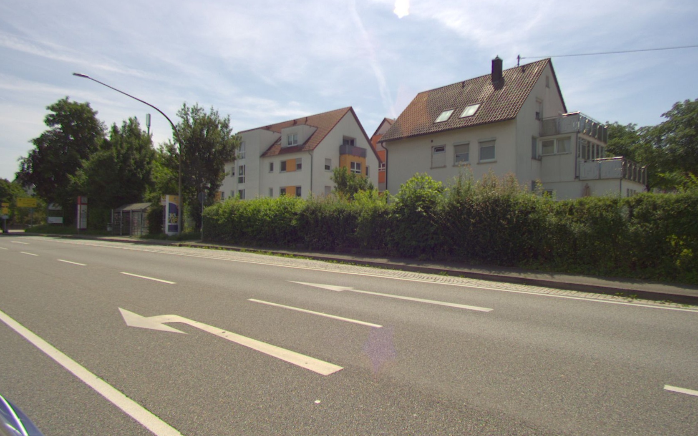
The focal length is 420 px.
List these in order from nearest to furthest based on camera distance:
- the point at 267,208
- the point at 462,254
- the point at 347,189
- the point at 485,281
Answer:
the point at 485,281
the point at 462,254
the point at 267,208
the point at 347,189

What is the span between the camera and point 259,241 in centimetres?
2123

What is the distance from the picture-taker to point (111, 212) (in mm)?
36163

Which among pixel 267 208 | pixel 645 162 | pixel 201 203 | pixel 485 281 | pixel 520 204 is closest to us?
pixel 485 281

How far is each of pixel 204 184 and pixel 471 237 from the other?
2480 centimetres

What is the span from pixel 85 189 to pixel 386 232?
1404 inches

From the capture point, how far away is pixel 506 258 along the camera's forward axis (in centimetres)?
1094

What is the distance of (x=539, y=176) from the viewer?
2719 cm

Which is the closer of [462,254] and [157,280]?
[157,280]

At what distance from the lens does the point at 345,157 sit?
4387cm

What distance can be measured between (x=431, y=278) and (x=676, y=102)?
1524 inches

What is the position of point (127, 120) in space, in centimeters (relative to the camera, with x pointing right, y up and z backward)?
(-2142, 918, -4003)

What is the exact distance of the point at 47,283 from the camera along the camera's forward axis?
9.70m

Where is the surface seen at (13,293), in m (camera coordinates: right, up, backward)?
(-6.80, -1.50, -8.41)

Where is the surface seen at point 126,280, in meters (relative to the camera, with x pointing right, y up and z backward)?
(-5.33, -1.46, -9.95)

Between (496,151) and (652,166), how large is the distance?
66.6 ft

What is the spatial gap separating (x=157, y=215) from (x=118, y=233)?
8412 mm

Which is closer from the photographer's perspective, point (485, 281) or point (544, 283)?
point (544, 283)

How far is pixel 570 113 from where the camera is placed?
25.8 m

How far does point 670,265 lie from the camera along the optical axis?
332 inches

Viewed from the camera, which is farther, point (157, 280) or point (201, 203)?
point (201, 203)

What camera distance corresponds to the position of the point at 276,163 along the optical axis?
45229mm

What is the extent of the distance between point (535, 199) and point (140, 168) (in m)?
36.6
